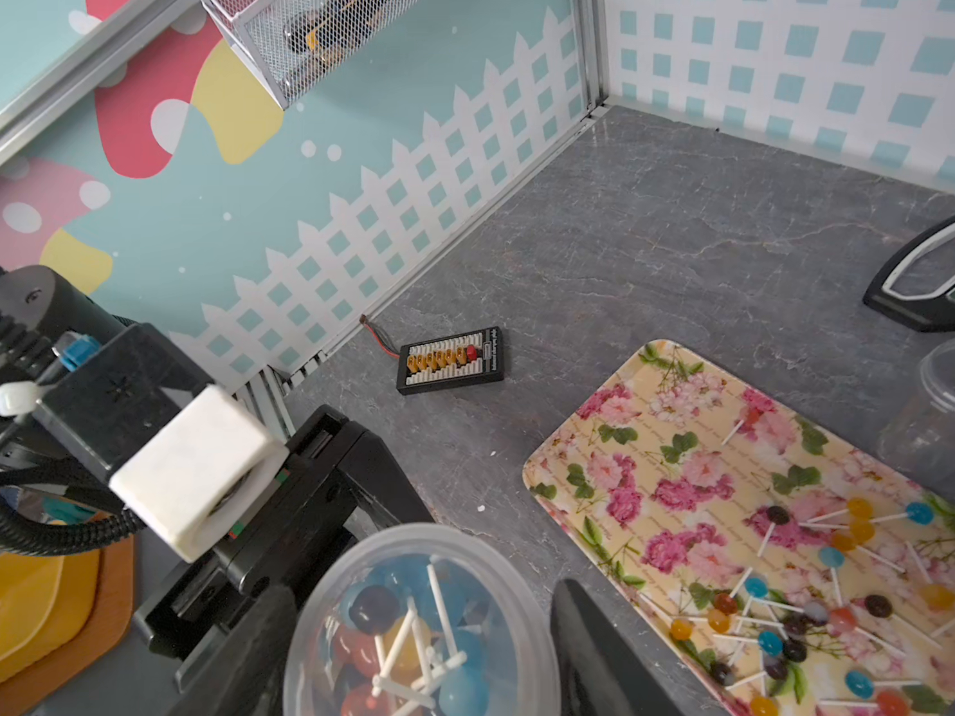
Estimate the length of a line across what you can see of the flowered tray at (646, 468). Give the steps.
Real size ≈ 21.7 cm
Opposite edges: (676, 652), (859, 450)
Apparent size = √((859 - 676)² + (652 - 450)²) = 273 px
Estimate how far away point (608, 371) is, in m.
0.490
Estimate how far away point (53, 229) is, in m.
0.504
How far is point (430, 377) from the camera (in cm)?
56.7
